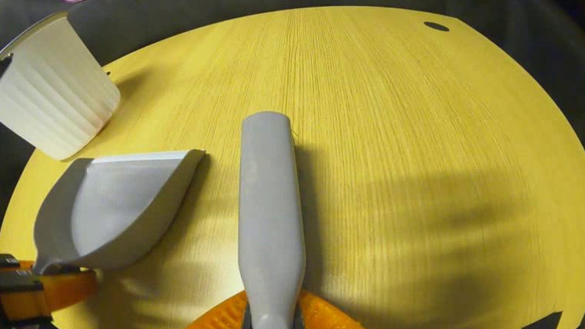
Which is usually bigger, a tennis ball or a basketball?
A basketball
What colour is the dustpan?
The dustpan is grey.
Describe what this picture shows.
A grey dustpan, a white ribbed container and a long grey object lie on a yellow wood-grain table, with orange gripper parts at the lower edge.
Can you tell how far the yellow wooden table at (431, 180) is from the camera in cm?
16.7
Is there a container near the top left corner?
Yes, there is a container near the top left corner.
